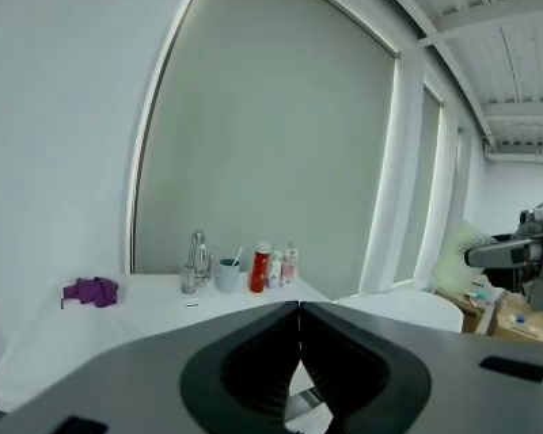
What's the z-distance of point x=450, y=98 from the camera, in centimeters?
About 142.3 centimeters from the camera.
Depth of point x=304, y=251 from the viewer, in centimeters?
118.1 centimeters.
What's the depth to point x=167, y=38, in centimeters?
About 63.1 centimeters.
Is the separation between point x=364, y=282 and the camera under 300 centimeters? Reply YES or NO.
YES.
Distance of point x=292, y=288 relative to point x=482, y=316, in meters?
About 1.614 meters apart.
